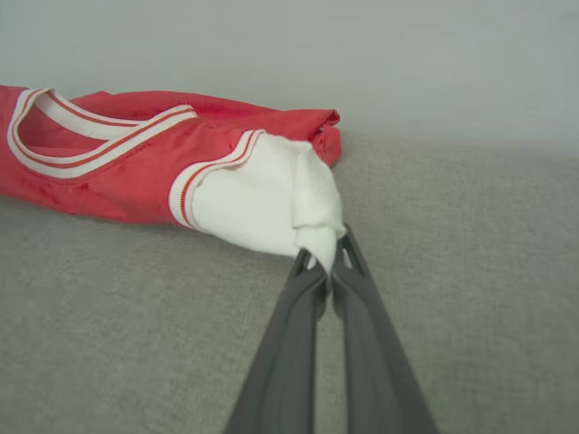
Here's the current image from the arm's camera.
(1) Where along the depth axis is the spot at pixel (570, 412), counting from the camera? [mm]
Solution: 132 millimetres
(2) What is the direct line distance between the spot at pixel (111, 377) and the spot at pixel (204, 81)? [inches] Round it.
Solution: 18 inches
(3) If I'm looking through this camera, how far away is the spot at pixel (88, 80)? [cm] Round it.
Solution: 58 centimetres
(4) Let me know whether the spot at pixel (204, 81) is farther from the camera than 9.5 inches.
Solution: yes
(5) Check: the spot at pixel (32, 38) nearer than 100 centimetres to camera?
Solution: yes
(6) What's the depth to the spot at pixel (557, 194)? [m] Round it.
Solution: 0.22 metres
